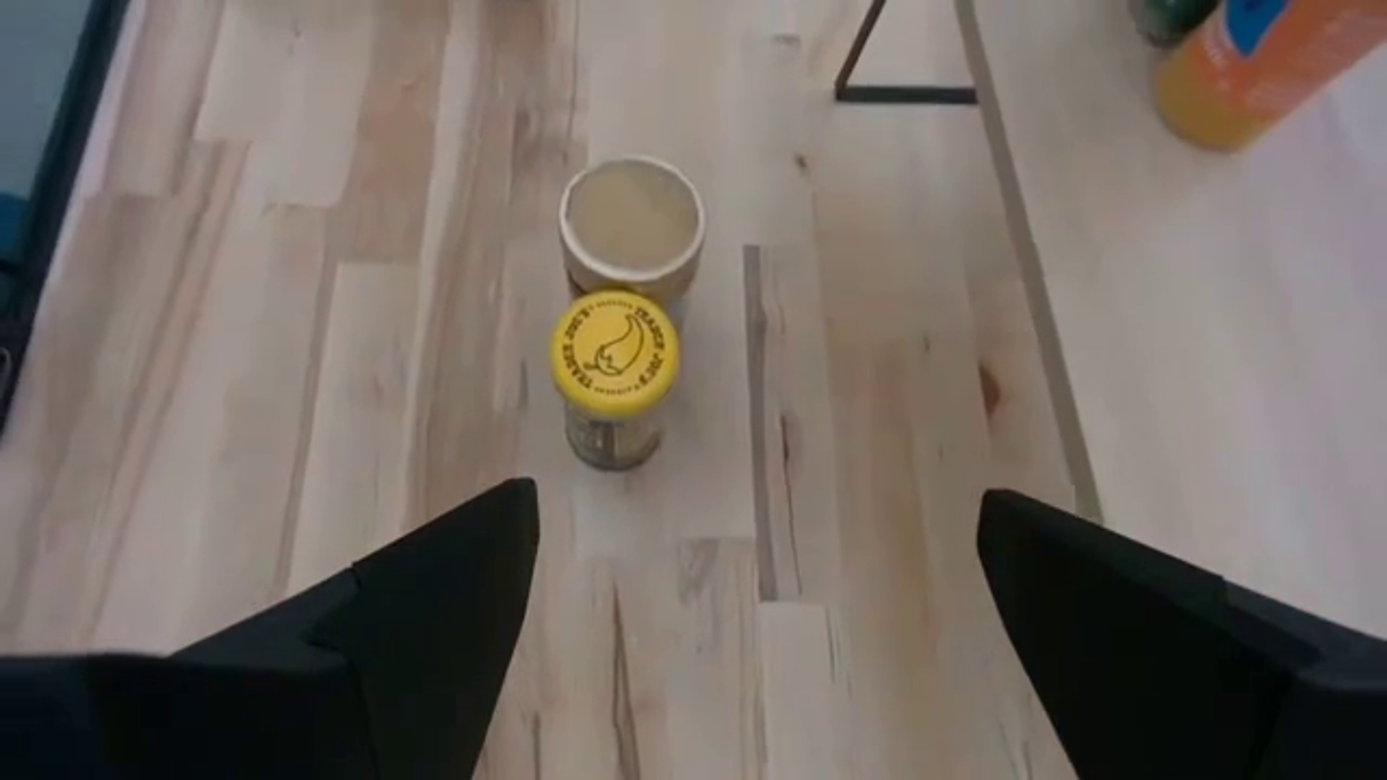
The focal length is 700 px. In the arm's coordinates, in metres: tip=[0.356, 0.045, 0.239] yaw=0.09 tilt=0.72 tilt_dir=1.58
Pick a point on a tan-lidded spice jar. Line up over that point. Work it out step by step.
Tan-lidded spice jar: at (633, 228)
Where the gripper would land: (684, 612)
Error right in the image ≈ -0.027 m
Error up in the image ≈ 0.140 m
Image right, in the arm's axes = (cos(yaw), sin(yaw)) = (cos(0.09), sin(0.09)) = (0.996, 0.090)
Image up, in the arm's axes = (-sin(yaw), cos(yaw)) = (-0.090, 0.996)
Move = error right × image right + error up × image up = -0.027 × (0.996, 0.090) + 0.140 × (-0.090, 0.996) = (-0.039, 0.137) m
New position = tip + move = (0.356, 0.045) + (-0.039, 0.137) = (0.317, 0.182) m
Length of the move = √((-0.039)² + 0.137²) = 0.142 m
Already lined up (within 0.02 m)? 0.142 ≥ 0.02, so no
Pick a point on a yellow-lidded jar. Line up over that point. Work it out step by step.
Yellow-lidded jar: at (614, 347)
Where the gripper would land: (684, 612)
Error right in the image ≈ -0.032 m
Error up in the image ≈ 0.087 m
Image right, in the arm's axes = (cos(yaw), sin(yaw)) = (cos(0.09), sin(0.09)) = (0.996, 0.090)
Image up, in the arm's axes = (-sin(yaw), cos(yaw)) = (-0.090, 0.996)
Move = error right × image right + error up × image up = -0.032 × (0.996, 0.090) + 0.087 × (-0.090, 0.996) = (-0.040, 0.084) m
New position = tip + move = (0.356, 0.045) + (-0.040, 0.084) = (0.316, 0.129) m
Length of the move = √((-0.040)² + 0.084²) = 0.093 m
Already lined up (within 0.02 m)? 0.093 ≥ 0.02, so no
